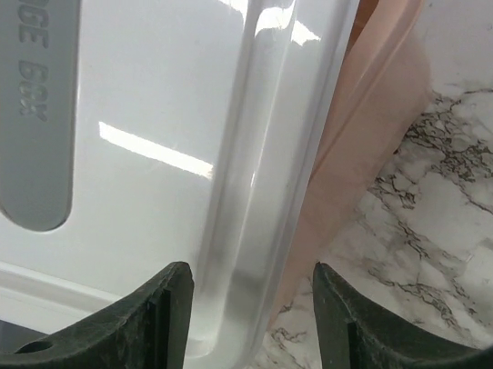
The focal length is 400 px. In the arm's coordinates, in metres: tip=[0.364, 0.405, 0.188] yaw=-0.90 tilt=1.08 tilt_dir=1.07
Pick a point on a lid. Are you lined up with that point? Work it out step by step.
Lid: pixel (103, 123)
Where the gripper would land if lowered vertically: (257, 270)
Error right in the picture ≈ -0.042 m
Error up in the picture ≈ 0.056 m
Picture right, in the arm's axes = (cos(yaw), sin(yaw)) = (cos(-0.90), sin(-0.90)) = (0.622, -0.783)
Picture up, in the arm's axes = (-sin(yaw), cos(yaw)) = (0.783, 0.622)
Move = error right × picture right + error up × picture up = -0.042 × (0.622, -0.783) + 0.056 × (0.783, 0.622) = (0.018, 0.068) m
Goal = tip + move = (0.364, 0.405) + (0.018, 0.068) = (0.382, 0.473) m
Distance to move = √(0.018² + 0.068²) = 0.070 m
Lined up (within 0.02 m)? 0.070 ≥ 0.02, so no
